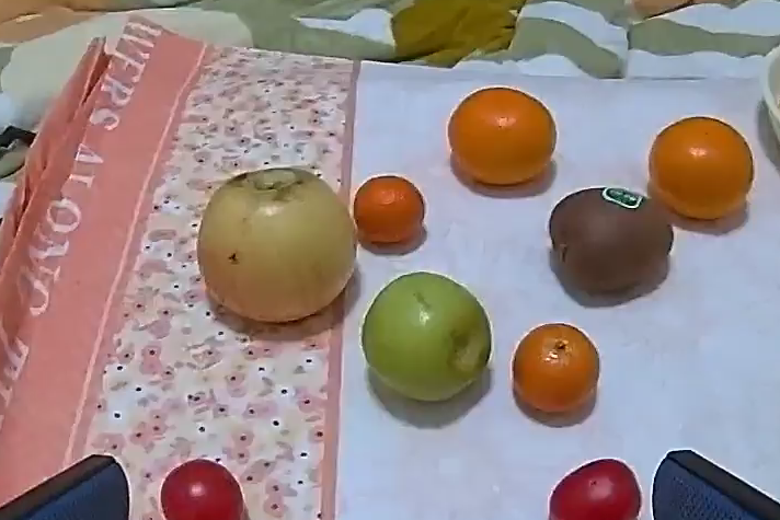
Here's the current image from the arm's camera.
Based on the photo, is the green apple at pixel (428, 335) narrow enough to grip with fingers that open to 100 millimetres?
A: Yes B: No
Answer: A
To place the red tomato at pixel (593, 508) at the horizontal centre of the image, should we move it left or right?
A: left B: right
Answer: A
quick one: does the red tomato at pixel (593, 508) move right or left to get to the green apple?
A: right B: left
Answer: B
In image coordinates, must the red tomato at pixel (593, 508) move up or down to reach the green apple?
A: up B: down
Answer: A
